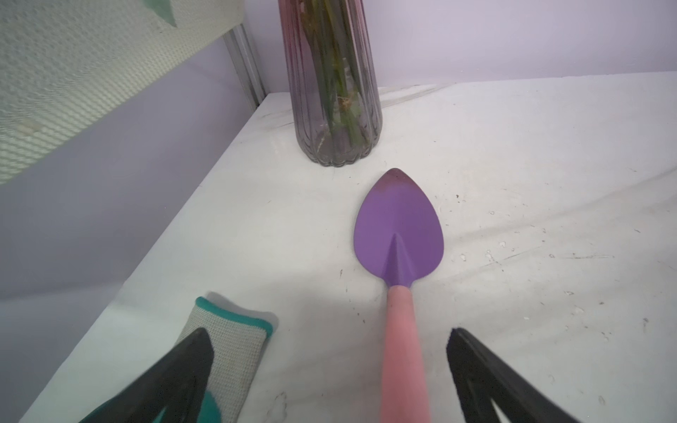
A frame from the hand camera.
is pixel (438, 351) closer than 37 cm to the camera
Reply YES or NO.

YES

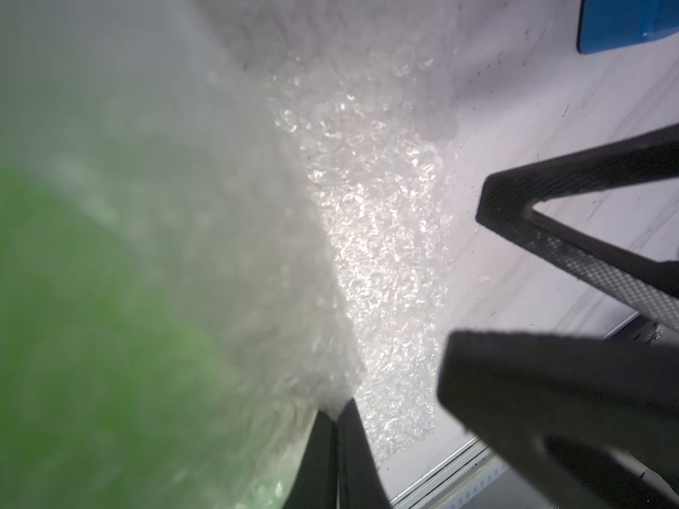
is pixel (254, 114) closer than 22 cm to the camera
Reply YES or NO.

YES

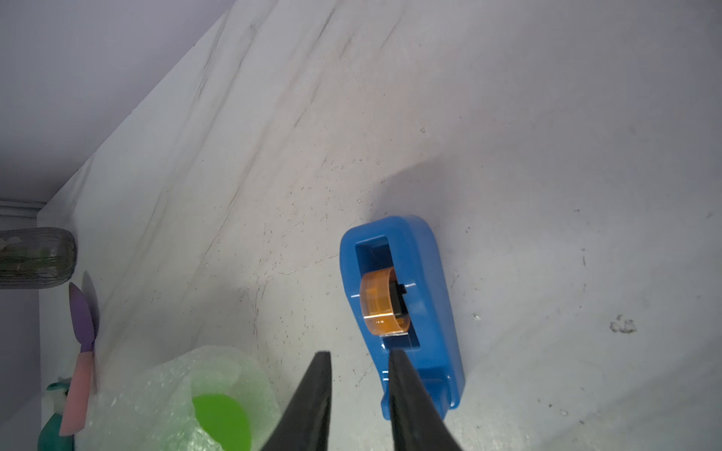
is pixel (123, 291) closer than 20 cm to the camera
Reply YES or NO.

NO

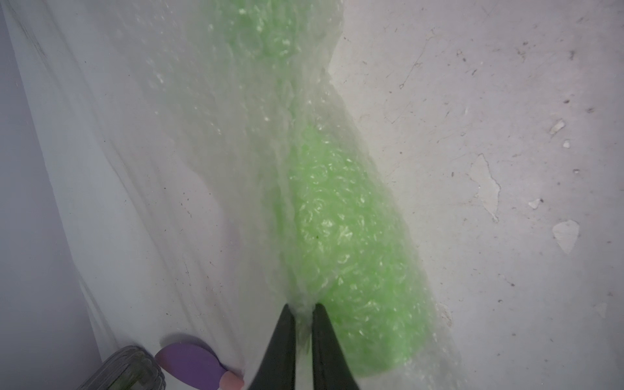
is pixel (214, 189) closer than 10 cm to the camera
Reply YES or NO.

NO

